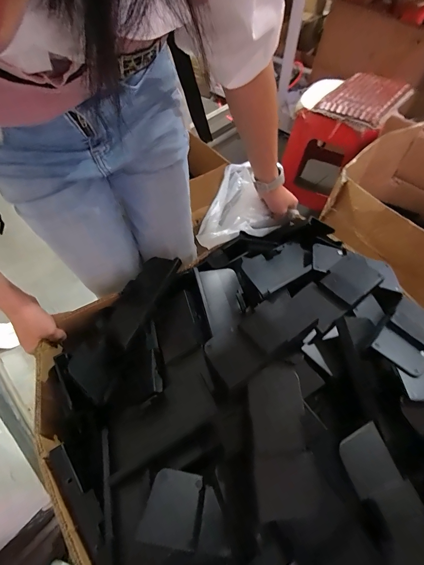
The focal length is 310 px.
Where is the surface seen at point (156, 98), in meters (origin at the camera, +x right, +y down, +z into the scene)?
(-0.083, -0.274, 0.456)

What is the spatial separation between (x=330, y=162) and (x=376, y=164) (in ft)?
0.793

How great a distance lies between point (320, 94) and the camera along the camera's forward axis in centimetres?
119.9

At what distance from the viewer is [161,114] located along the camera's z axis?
1.541 feet

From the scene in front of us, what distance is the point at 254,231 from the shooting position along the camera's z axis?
620 millimetres

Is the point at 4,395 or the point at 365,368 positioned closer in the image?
the point at 365,368

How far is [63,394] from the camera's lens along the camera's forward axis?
47.4 centimetres

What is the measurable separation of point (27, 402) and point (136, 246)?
707mm

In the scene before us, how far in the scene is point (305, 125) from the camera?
43.08 inches

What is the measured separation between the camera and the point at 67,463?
1.288 feet

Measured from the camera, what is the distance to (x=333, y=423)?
424mm

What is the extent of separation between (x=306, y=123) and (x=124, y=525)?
1.204 meters

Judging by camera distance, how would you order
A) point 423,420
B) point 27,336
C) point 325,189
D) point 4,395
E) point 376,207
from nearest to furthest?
point 423,420 → point 27,336 → point 376,207 → point 4,395 → point 325,189

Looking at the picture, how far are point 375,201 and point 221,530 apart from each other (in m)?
0.812

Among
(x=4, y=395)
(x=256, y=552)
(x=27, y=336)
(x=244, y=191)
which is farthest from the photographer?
(x=4, y=395)

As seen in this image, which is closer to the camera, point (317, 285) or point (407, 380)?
point (407, 380)

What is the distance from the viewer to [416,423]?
403mm

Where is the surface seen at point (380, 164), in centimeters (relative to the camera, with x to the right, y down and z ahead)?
(67.7, -47.4, 123.2)

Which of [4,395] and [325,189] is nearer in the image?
[4,395]

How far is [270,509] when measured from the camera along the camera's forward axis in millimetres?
342

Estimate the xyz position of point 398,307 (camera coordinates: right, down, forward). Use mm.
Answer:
(301, 40, 494)

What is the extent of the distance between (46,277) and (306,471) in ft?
3.894

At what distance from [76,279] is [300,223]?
3.258ft
